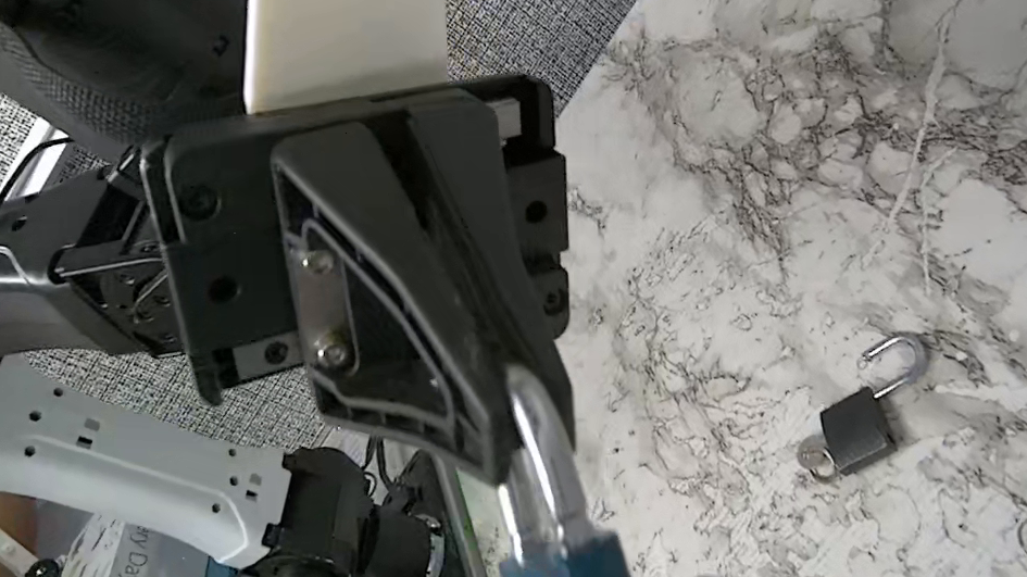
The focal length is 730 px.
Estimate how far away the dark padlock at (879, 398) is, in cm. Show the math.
Physical span ≈ 8.0 cm
Endpoints: (822, 478), (921, 342)
Apparent span = √((921 - 822)² + (478 - 342)²) = 168 px
Depth = focal length × physical span / apparent span = 730 × 8.0 / 168 = 34.8 cm
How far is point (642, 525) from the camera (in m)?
0.44
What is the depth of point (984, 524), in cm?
30.1
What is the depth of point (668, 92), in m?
0.62
